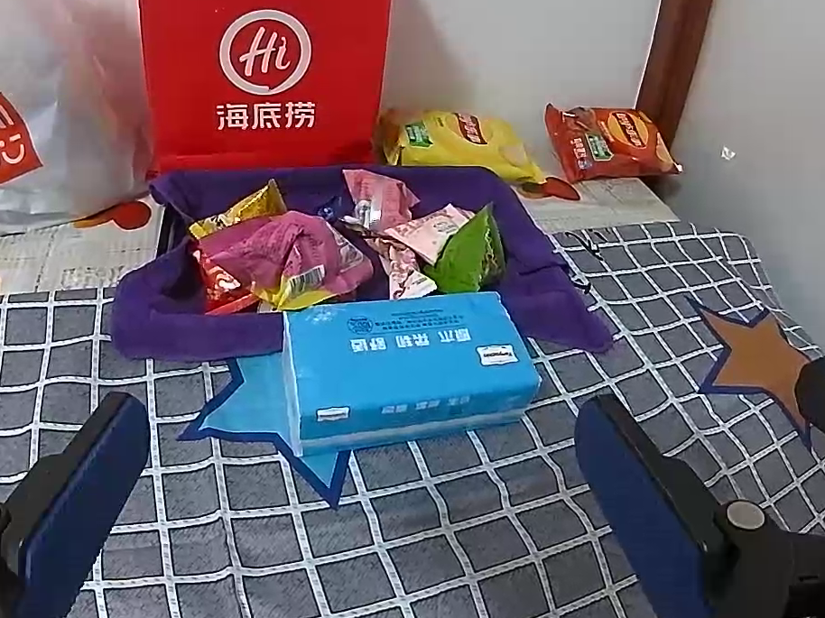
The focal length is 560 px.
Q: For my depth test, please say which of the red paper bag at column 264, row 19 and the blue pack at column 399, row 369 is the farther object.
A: the red paper bag
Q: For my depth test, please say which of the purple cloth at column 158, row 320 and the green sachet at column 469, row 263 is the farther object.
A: the green sachet
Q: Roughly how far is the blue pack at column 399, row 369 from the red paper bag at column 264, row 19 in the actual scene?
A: approximately 32.8 cm
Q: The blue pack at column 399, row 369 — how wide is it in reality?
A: approximately 9.2 cm
